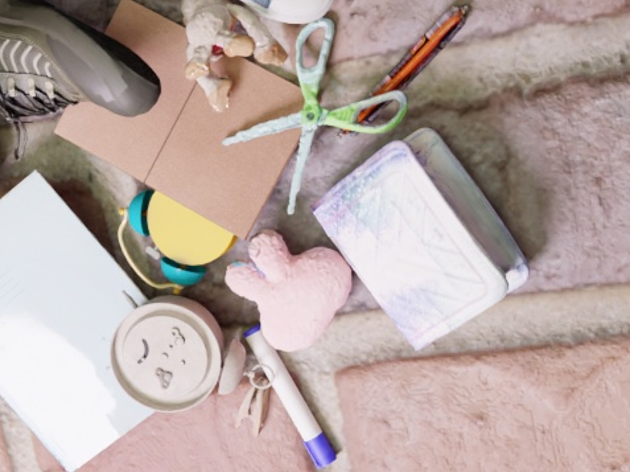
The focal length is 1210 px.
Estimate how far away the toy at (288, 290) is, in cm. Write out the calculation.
Endpoints: (231, 263), (321, 337)
Real size ≈ 10.4 cm
Size in pixels = sqrt((321 - 231)^2 + (337 - 263)^2) = 117 px
Depth = focal length * real size / size in pixels = 1210 * 10.4 / 117 = 107.6 cm
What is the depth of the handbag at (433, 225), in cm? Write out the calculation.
Endpoints: (366, 160), (478, 315)
Real size ≈ 16.1 cm
Size in pixels = sqrt((478 - 366)^2 + (315 - 160)^2) = 191 px
Depth = focal length * real size / size in pixels = 1210 * 16.1 / 191 = 102.0 cm
